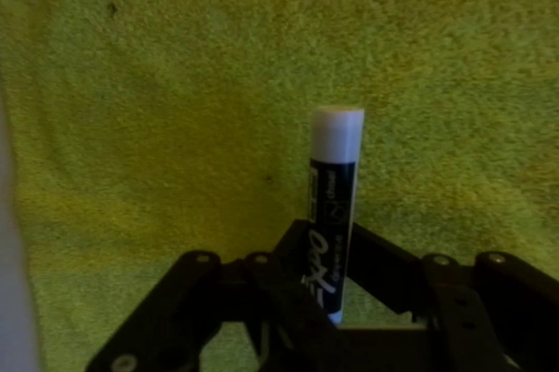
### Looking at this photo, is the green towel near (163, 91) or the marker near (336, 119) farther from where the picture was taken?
That's the green towel.

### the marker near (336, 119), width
1.6 cm

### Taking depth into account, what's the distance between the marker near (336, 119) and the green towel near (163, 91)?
That's roughly 9.5 cm.

